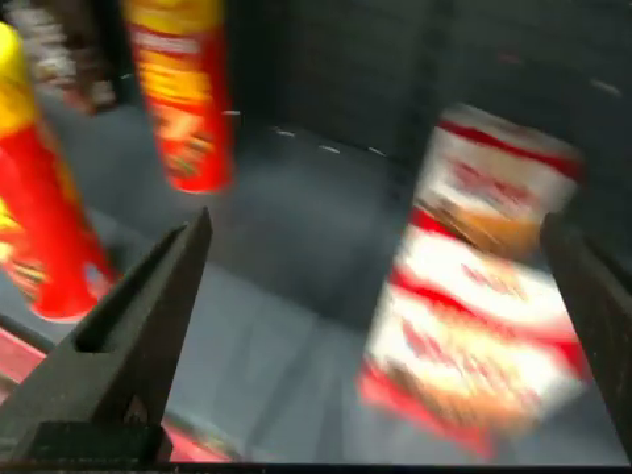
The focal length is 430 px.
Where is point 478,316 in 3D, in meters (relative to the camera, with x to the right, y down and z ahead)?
(0.092, 0.045, 0.236)

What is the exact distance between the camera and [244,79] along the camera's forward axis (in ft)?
1.564

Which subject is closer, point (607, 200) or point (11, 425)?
point (11, 425)

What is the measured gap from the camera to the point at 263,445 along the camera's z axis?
299 millimetres

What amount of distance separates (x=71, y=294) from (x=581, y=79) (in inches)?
17.15

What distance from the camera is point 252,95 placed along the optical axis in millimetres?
483

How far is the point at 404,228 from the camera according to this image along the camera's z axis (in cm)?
43.6

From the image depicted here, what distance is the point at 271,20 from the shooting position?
41.8 cm

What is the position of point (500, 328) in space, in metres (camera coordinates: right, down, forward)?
(0.103, 0.051, 0.231)

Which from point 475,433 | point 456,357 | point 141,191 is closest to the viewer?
point 456,357

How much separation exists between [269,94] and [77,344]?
1.416ft

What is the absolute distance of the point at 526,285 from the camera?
223 millimetres

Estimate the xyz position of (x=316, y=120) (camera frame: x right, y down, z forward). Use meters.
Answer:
(0.002, -0.127, 0.467)

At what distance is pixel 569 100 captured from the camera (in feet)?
1.133

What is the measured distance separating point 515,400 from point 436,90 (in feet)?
0.900

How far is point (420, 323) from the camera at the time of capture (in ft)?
0.844

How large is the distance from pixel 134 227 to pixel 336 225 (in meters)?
0.194

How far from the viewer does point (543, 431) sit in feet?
1.030

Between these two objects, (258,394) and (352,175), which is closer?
(258,394)

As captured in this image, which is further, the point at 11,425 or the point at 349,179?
the point at 349,179

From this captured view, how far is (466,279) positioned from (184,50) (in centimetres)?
28.4

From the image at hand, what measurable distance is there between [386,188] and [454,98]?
12.4cm

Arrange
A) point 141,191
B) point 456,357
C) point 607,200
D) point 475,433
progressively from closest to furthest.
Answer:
1. point 456,357
2. point 475,433
3. point 607,200
4. point 141,191
